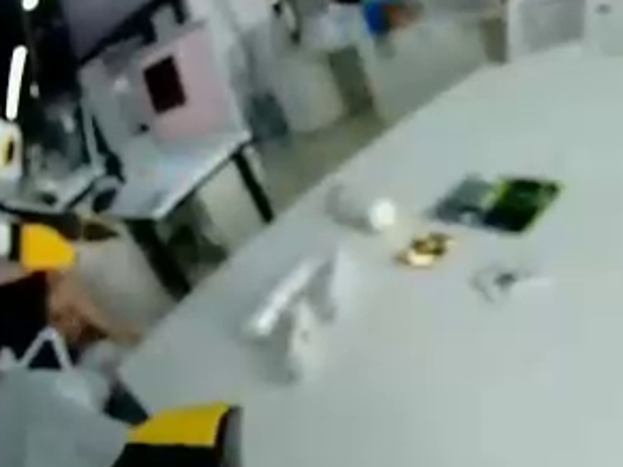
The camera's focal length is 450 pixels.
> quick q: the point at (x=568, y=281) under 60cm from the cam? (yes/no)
yes
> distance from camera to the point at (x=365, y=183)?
approximately 77.9cm
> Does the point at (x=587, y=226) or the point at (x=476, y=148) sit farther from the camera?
the point at (x=476, y=148)
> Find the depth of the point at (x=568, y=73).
approximately 87.0cm
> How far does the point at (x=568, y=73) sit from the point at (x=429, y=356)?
approximately 82.8cm
